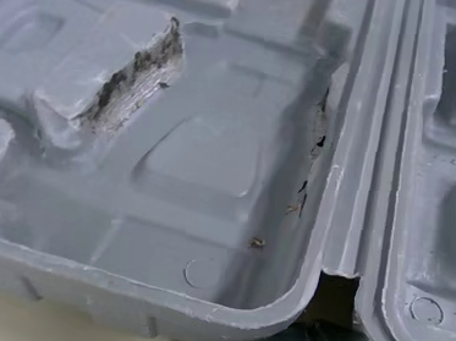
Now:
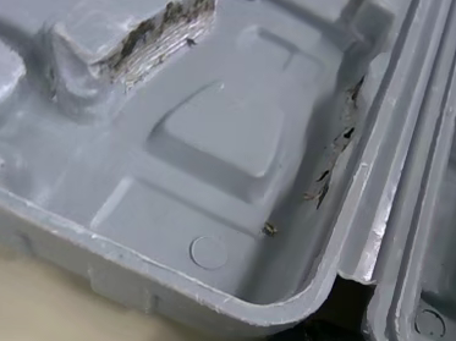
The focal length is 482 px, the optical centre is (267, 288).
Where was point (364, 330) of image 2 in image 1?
on the gripper
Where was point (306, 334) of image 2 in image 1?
on the gripper
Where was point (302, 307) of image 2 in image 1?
moved
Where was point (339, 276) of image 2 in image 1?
moved
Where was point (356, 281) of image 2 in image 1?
moved
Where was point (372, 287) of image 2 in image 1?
moved
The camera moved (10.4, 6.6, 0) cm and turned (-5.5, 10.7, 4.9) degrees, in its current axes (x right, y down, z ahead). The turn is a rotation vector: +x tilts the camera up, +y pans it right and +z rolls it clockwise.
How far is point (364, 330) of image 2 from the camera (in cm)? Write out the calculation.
Same point in image 1: it moves with the camera, so can't triangulate
Depth by eye: about 8.0 cm
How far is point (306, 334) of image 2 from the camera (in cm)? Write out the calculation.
Same point in image 1: it moves with the camera, so can't triangulate
Depth by eye: about 8.3 cm
